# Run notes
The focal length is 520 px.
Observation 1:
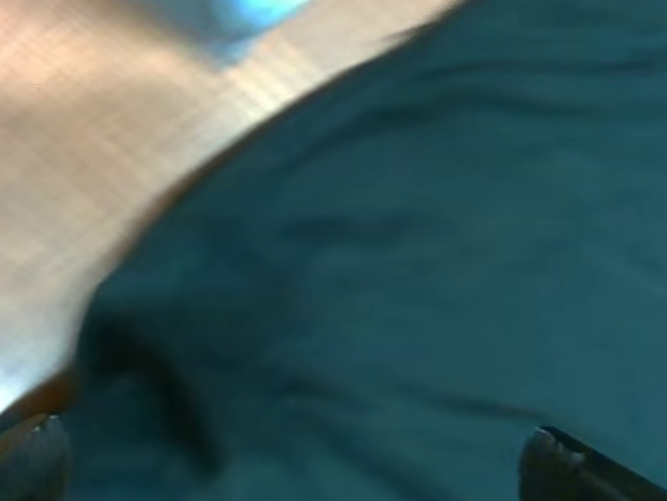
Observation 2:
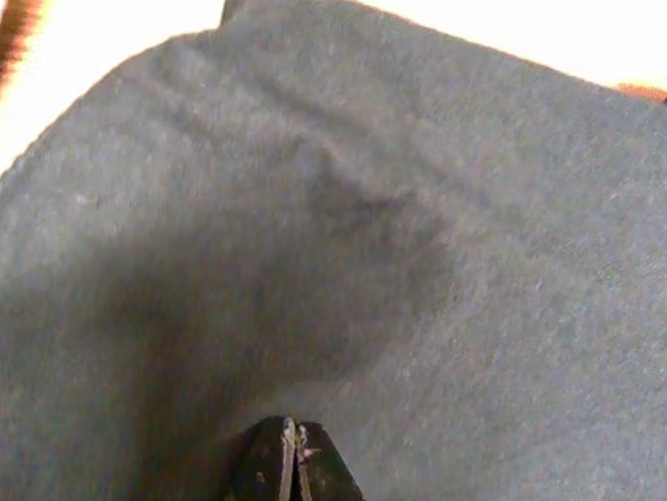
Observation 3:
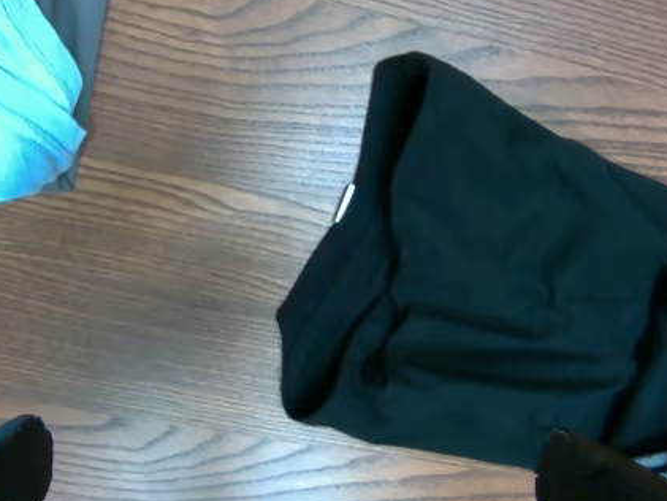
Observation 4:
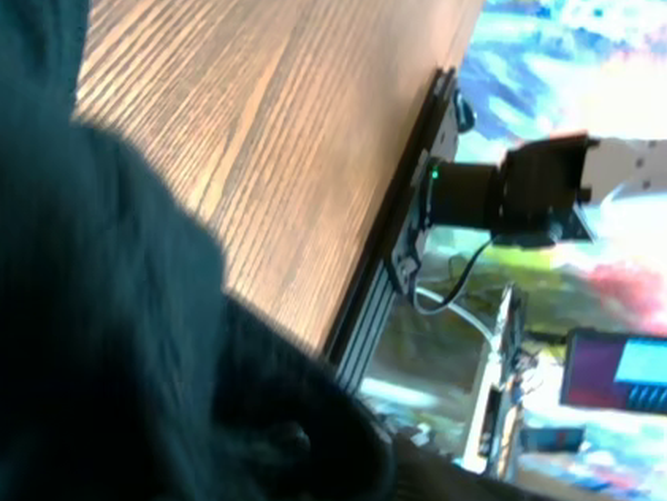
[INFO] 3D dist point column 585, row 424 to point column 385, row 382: 111.6 cm.
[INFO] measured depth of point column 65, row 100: 18.0 cm.
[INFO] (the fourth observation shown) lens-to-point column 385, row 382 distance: 156.8 cm.
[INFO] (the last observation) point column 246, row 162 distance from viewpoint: 28.7 cm.
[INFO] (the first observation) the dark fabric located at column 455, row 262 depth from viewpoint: 22.4 cm.
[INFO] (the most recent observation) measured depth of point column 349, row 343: 41.3 cm.
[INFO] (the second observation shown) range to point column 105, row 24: 13.8 cm.
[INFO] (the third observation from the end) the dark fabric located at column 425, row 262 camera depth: 12.6 cm.
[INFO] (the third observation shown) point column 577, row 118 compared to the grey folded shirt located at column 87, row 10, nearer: The grey folded shirt located at column 87, row 10.
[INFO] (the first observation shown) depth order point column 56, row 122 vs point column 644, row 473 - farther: Point column 644, row 473.
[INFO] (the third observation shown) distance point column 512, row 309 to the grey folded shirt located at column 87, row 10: 31.2 cm.
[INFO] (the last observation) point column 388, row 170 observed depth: 48.4 cm.
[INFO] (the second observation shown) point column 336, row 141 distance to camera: 13.2 cm.
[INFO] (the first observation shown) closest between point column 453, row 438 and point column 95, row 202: Point column 95, row 202.
